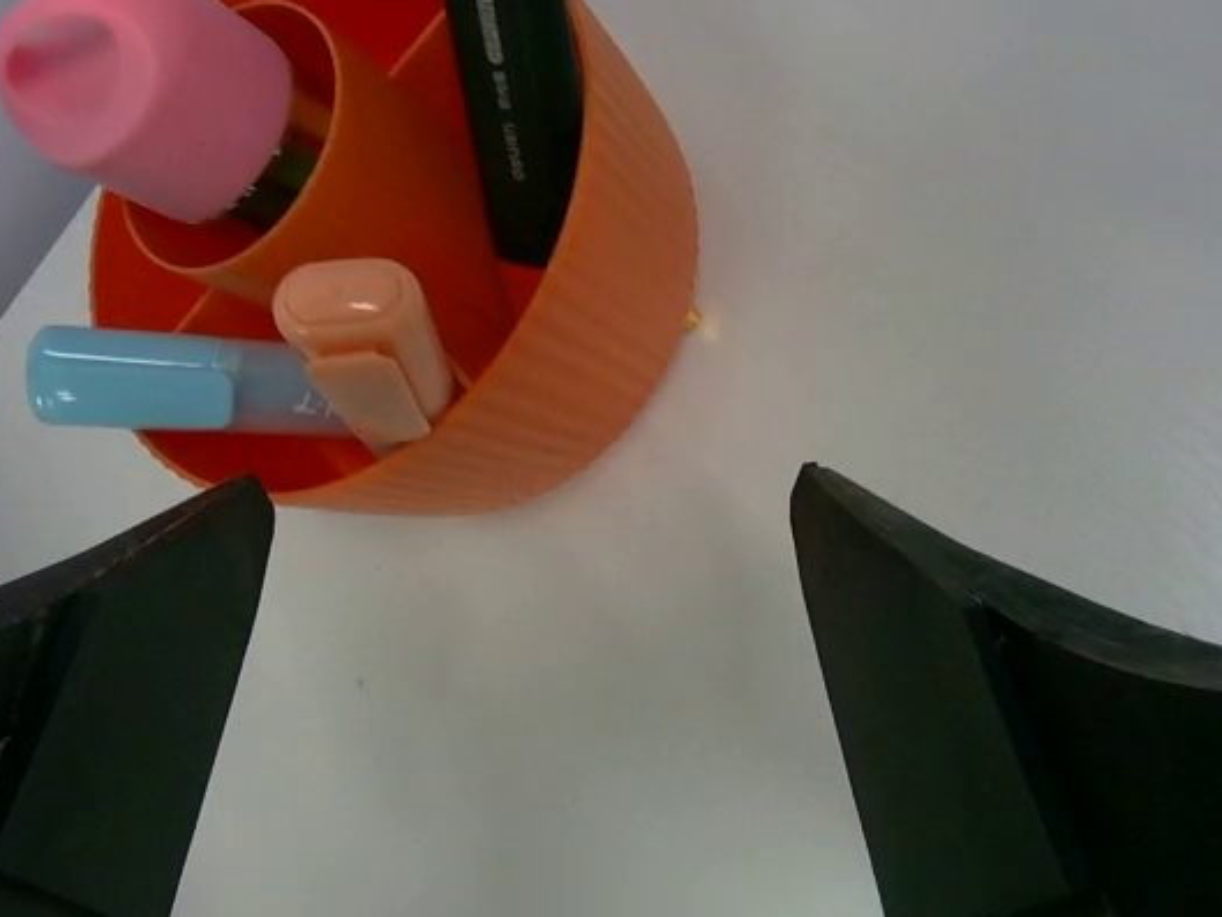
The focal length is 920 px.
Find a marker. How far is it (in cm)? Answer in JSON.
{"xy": [91, 377], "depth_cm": 17.9}
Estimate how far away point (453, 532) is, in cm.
28.0
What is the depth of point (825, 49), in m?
0.255
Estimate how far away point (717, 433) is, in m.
0.247
